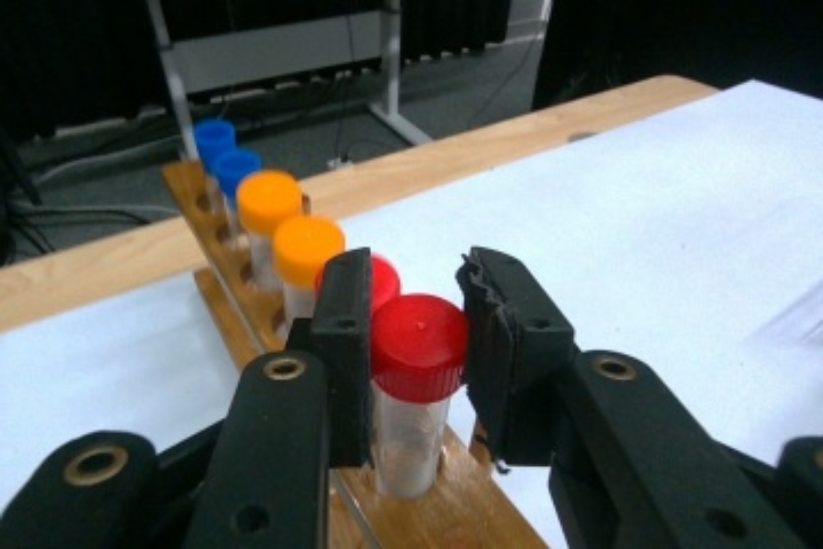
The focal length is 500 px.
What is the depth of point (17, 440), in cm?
23.2
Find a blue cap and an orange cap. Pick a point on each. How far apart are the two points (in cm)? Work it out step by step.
Blue cap: pixel (213, 131), depth ≈ 20.5 cm
Orange cap: pixel (309, 239), depth ≈ 14.0 cm
Gap in the image plane ≈ 6.9 cm
Depth gap = 20.5 - 14.0 = 6.5 cm
Distance = √(gap in the image plane² + depth gap²) = √(6.9² + 6.5²) = 9.5 cm
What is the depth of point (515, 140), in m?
0.503
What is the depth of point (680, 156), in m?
0.437
